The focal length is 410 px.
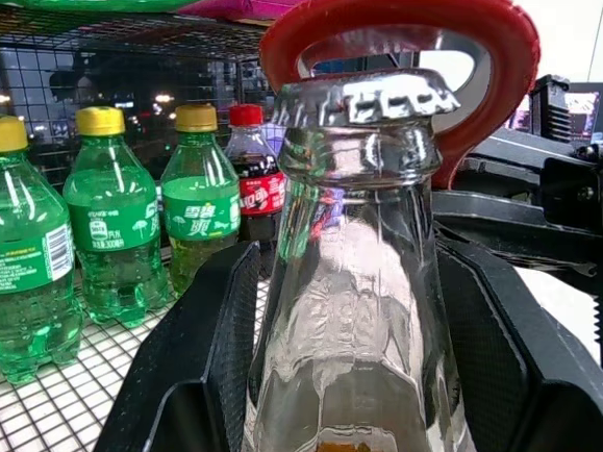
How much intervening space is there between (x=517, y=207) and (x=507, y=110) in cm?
5.5

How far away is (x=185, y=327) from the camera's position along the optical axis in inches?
2.71

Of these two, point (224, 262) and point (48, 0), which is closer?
point (224, 262)

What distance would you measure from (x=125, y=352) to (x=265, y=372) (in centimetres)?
25.2

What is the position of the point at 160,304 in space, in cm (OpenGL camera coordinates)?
(-11.6, -6.5, -34.0)

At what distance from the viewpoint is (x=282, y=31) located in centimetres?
6.2

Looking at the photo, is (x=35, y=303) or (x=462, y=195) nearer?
(x=462, y=195)

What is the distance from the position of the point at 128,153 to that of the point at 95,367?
0.151m

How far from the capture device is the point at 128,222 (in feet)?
0.953

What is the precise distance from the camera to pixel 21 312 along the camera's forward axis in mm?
244

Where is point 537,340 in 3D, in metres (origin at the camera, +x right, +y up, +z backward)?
(0.036, -0.017, -0.061)

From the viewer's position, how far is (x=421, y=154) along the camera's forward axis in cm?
7.3

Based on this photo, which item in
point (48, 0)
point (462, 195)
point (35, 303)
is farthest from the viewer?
point (35, 303)

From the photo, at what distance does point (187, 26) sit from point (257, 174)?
0.532 feet

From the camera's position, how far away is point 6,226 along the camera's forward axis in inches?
8.96

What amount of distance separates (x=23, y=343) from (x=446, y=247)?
10.62 inches

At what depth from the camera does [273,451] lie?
0.083 meters

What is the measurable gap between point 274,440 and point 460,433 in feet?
0.122

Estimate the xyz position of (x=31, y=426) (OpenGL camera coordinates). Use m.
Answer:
(-0.152, -0.113, -0.230)

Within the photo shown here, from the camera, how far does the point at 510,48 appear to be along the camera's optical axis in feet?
0.196

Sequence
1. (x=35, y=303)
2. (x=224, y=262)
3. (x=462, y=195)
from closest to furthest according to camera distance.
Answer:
1. (x=224, y=262)
2. (x=462, y=195)
3. (x=35, y=303)

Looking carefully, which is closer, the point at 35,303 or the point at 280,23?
the point at 280,23

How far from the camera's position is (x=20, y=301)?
241 millimetres
